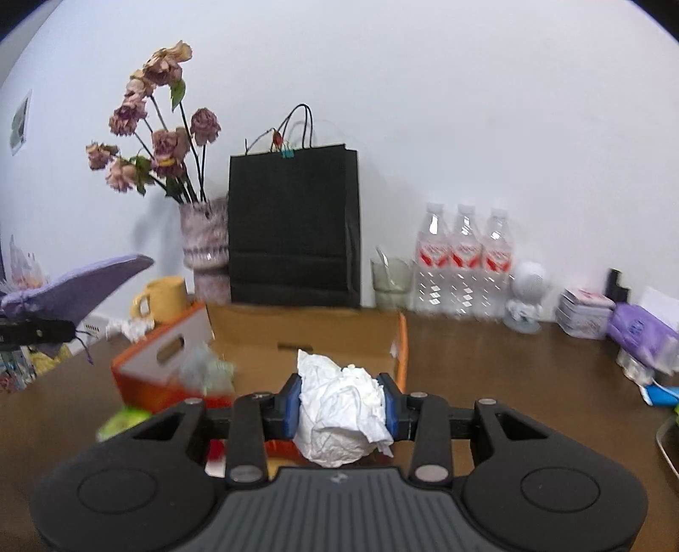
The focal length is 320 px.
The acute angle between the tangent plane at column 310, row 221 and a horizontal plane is 87 degrees.
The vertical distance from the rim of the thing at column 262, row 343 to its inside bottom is 3 inches.
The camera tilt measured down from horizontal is 15 degrees.
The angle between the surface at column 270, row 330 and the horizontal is 89 degrees.
